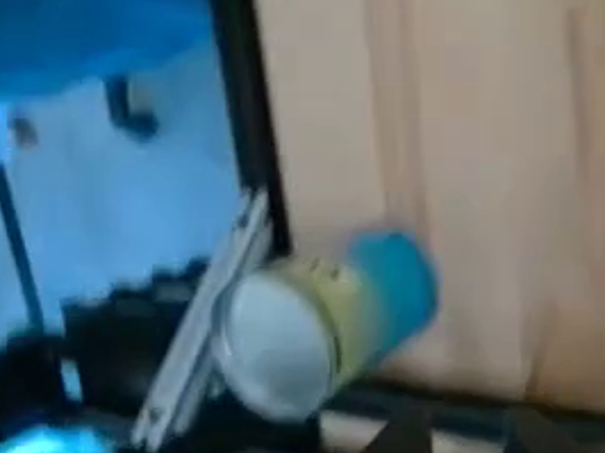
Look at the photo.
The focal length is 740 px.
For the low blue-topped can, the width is 6.2 cm.
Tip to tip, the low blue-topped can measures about 11.7 cm.
